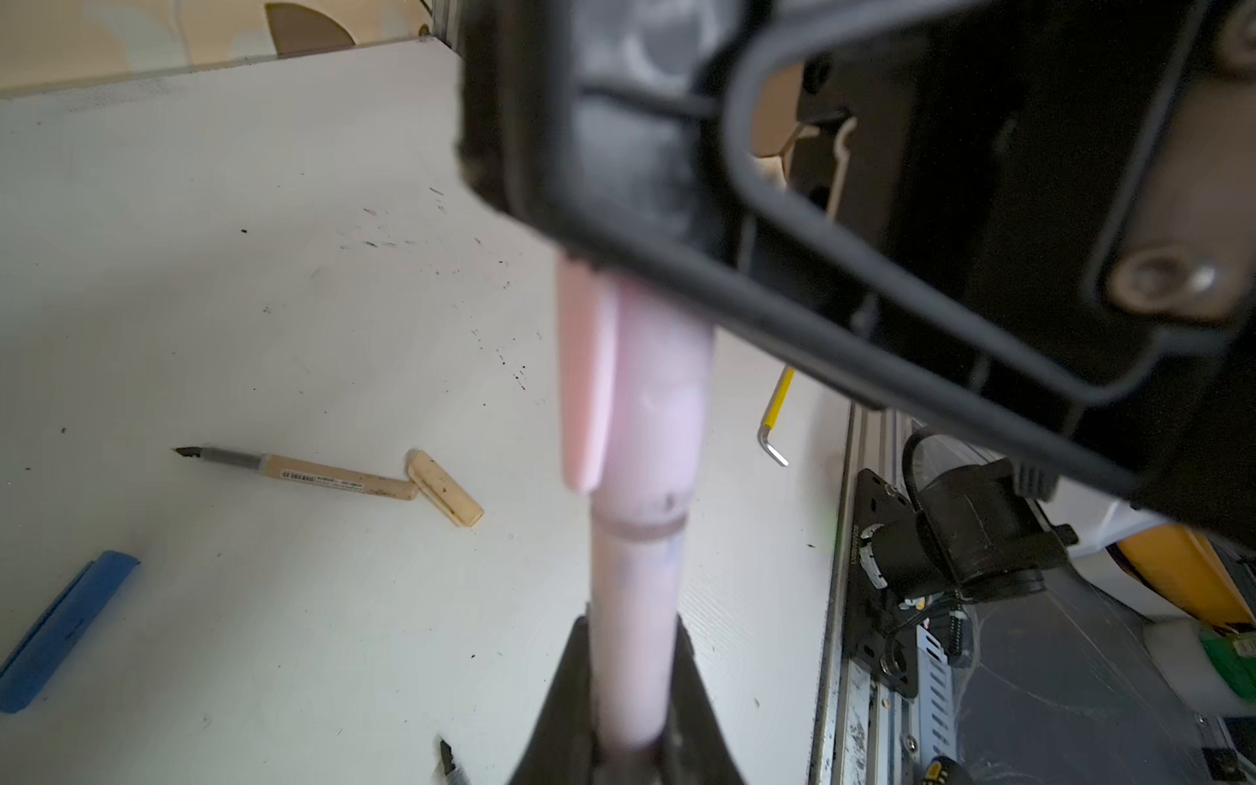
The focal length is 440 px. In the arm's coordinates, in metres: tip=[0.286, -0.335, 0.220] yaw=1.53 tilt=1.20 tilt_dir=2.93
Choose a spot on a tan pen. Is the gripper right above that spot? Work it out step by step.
Tan pen: at (307, 472)
Where the gripper would land: (473, 732)
Gap right in the image ≈ -0.121 m
Gap up in the image ≈ 0.111 m
Image right, in the arm's axes = (cos(yaw), sin(yaw)) = (cos(1.53), sin(1.53)) = (0.041, 0.999)
Image up, in the arm's axes = (-sin(yaw), cos(yaw)) = (-0.999, 0.041)
Move = gap right × image right + gap up × image up = -0.121 × (0.041, 0.999) + 0.111 × (-0.999, 0.041) = (-0.116, -0.116) m
New position = tip + move = (0.286, -0.335) + (-0.116, -0.116) = (0.170, -0.451) m
Distance to move = √((-0.116)² + (-0.116)²) = 0.164 m
Lined up (within 0.02 m)? 0.164 ≥ 0.02, so no
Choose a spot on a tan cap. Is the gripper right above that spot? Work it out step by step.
Tan cap: at (446, 488)
Where the gripper would land: (473, 732)
Gap right in the image ≈ -0.044 m
Gap up in the image ≈ 0.117 m
Image right, in the arm's axes = (cos(yaw), sin(yaw)) = (cos(1.53), sin(1.53)) = (0.041, 0.999)
Image up, in the arm's axes = (-sin(yaw), cos(yaw)) = (-0.999, 0.041)
Move = gap right × image right + gap up × image up = -0.044 × (0.041, 0.999) + 0.117 × (-0.999, 0.041) = (-0.119, -0.039) m
New position = tip + move = (0.286, -0.335) + (-0.119, -0.039) = (0.167, -0.374) m
Distance to move = √((-0.119)² + (-0.039)²) = 0.125 m
Lined up (within 0.02 m)? 0.125 ≥ 0.02, so no
